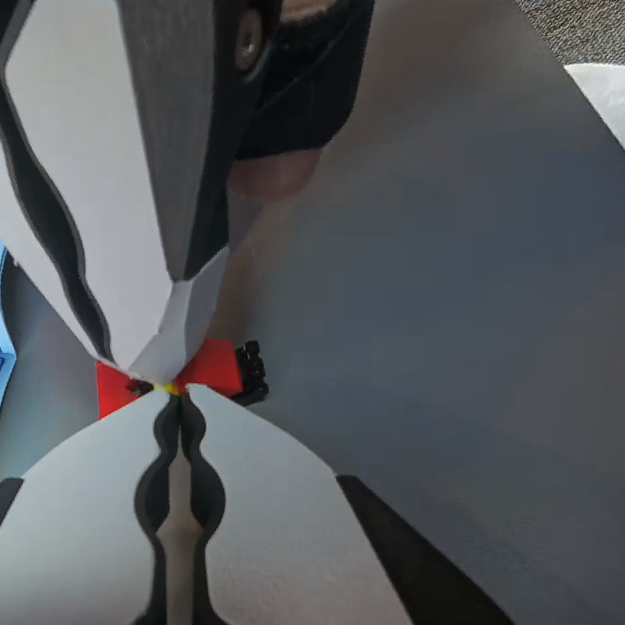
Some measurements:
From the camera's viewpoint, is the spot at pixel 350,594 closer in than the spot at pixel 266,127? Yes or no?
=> Yes.
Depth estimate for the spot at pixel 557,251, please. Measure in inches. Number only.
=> 6.5
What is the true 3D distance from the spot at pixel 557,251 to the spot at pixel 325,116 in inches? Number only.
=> 3.4
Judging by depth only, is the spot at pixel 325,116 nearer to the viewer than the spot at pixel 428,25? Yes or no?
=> Yes.
